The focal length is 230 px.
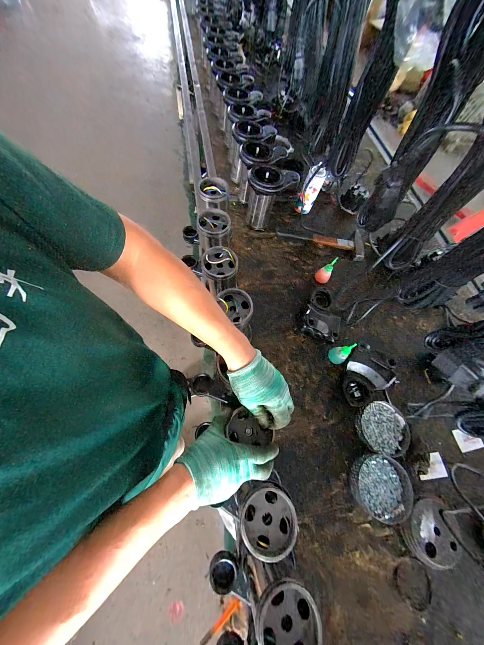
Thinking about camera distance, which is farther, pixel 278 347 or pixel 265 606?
pixel 278 347

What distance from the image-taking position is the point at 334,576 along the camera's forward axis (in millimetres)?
486

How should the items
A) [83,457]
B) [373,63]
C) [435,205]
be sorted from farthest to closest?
[373,63], [435,205], [83,457]

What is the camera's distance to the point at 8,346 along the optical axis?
16.6 centimetres

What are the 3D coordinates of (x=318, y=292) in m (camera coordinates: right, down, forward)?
(0.256, -0.100, 0.760)

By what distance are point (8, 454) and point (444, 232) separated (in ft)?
2.05

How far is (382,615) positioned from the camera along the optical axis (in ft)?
1.54

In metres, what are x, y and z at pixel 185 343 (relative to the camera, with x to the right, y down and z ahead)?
(-0.358, 0.132, 1.452)

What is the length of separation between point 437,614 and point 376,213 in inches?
33.20

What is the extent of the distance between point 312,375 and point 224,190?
0.61 meters

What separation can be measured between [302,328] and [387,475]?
1.372ft

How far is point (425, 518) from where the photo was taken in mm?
521

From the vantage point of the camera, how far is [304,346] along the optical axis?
69.6 cm

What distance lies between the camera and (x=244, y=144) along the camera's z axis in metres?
0.84

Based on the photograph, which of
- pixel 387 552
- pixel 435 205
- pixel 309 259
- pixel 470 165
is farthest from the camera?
pixel 309 259

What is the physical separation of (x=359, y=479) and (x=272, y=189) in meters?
0.84

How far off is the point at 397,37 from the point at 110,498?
797 millimetres

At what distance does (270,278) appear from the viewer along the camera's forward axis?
0.80 m

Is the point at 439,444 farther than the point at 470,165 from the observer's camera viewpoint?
Yes

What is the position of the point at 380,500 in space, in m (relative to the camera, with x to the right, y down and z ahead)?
(0.330, 0.424, 0.541)

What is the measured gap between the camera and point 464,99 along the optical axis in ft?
1.02

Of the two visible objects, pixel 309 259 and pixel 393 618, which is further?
pixel 309 259

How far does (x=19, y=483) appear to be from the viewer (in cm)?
16.7
